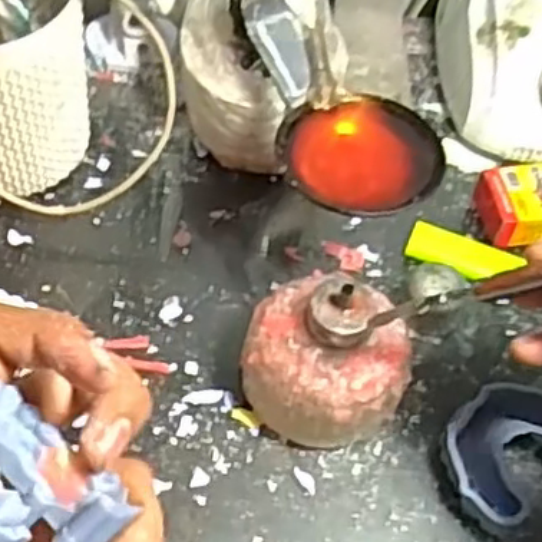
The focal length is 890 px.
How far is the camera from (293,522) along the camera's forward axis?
39.4cm

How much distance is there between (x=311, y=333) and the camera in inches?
15.28

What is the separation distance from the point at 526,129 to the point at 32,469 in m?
0.351

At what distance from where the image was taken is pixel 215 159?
1.673 feet

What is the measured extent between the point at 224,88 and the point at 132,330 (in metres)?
0.131

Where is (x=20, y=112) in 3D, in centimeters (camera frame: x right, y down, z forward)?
(-12.1, -7.6, 43.4)

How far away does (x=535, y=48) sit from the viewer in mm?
491

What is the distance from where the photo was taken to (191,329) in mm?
448

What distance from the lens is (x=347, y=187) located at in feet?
1.257

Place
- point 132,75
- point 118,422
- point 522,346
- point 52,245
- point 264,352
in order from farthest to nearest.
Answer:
point 132,75, point 52,245, point 264,352, point 522,346, point 118,422

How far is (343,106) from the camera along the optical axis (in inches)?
15.75

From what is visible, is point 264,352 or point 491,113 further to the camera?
point 491,113

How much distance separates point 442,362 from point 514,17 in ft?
0.637

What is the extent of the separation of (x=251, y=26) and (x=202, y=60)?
3.1 centimetres

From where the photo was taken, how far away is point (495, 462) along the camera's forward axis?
1.306 ft

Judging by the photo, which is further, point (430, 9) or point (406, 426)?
point (430, 9)

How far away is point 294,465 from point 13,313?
0.612 feet

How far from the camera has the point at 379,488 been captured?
40.8cm

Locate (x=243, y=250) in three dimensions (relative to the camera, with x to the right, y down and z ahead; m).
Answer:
(-0.017, -0.012, 0.543)

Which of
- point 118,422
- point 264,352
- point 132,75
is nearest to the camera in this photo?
point 118,422

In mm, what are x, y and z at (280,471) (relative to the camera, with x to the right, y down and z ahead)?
(4, 92, 408)

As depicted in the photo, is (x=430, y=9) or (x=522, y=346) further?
(x=430, y=9)
